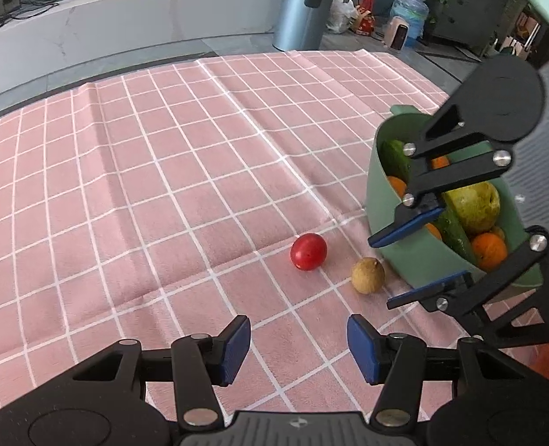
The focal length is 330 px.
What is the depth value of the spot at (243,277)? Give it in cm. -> Close to 23.6 centimetres.
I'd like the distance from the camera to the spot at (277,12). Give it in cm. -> The depth is 154.9 centimetres.
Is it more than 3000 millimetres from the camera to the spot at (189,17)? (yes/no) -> no
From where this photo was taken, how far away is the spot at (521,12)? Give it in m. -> It's roughly 2.886 metres from the lens.
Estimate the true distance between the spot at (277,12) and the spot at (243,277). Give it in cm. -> ~178.8 centimetres
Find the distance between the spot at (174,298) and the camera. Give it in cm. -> It's roughly 21.7 centimetres from the lens.
